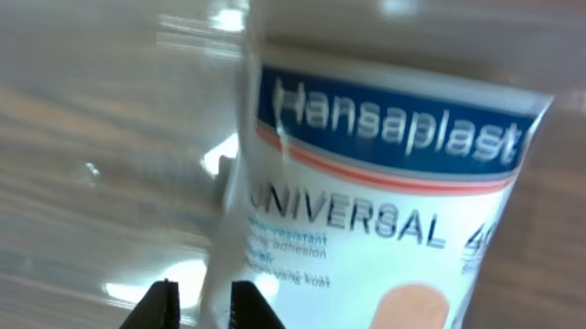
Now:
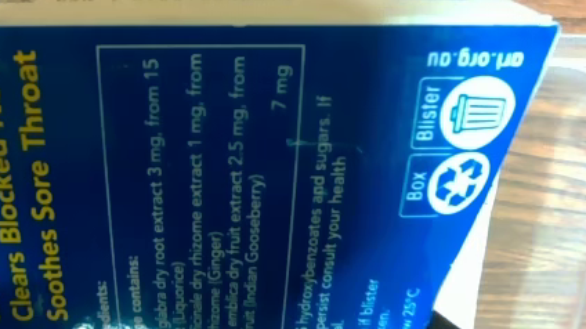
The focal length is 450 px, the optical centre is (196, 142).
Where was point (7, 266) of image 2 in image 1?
moved
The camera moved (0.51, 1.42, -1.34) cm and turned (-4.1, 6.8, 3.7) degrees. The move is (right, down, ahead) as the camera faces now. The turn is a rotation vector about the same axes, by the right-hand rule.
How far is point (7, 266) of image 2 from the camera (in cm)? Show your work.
Match in image 1: it moved, so can't triangulate
Depth ≈ 6.1 cm
